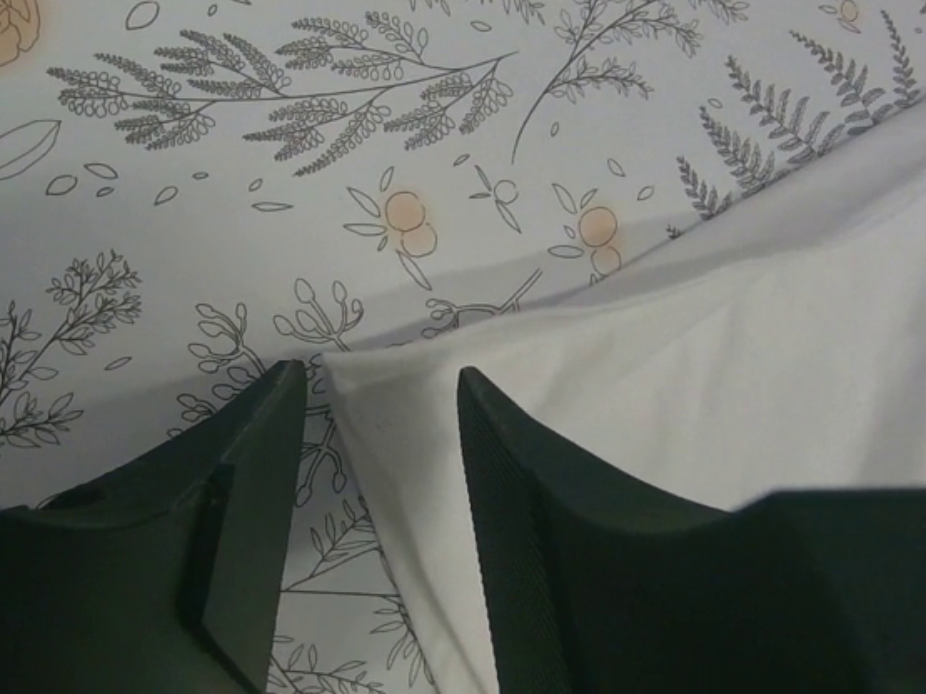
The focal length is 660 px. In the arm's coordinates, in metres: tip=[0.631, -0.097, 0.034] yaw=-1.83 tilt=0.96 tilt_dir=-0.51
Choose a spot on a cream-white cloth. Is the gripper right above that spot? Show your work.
Cream-white cloth: at (749, 361)
Where the gripper would land: (361, 375)
Offset right in the picture ~ 0.125 m
Offset up in the picture ~ 0.001 m
Picture right, in the arm's axes = (cos(yaw), sin(yaw)) = (cos(-1.83), sin(-1.83)) = (-0.256, -0.967)
Picture up, in the arm's axes = (-sin(yaw), cos(yaw)) = (0.967, -0.256)
Move = offset right * picture right + offset up * picture up = 0.125 * (-0.256, -0.967) + 0.001 * (0.967, -0.256) = (-0.031, -0.121) m
Goal = tip + move = (0.631, -0.097) + (-0.031, -0.121) = (0.600, -0.218) m
Distance to move = sqrt((-0.031)**2 + (-0.121)**2) = 0.125 m
Lined up (within 0.02 m)? 0.125 >= 0.02, so no
